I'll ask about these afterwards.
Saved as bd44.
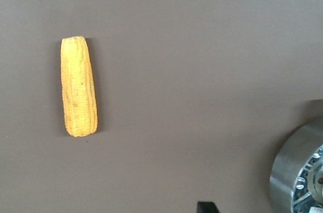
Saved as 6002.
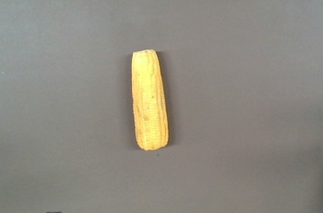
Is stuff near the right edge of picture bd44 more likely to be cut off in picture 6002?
yes
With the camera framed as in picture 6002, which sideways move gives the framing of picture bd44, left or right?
right
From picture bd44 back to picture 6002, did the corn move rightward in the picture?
yes
